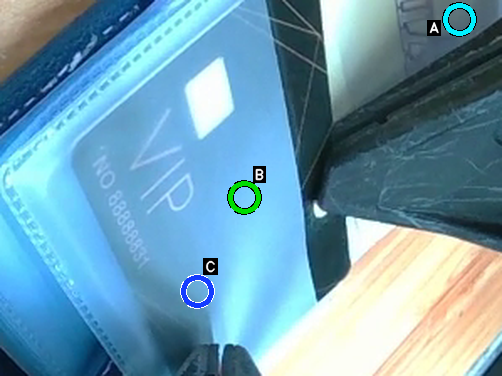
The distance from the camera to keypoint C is 0.135 m.
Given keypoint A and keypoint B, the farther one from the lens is keypoint A.
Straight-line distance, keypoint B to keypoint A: 0.071 m.
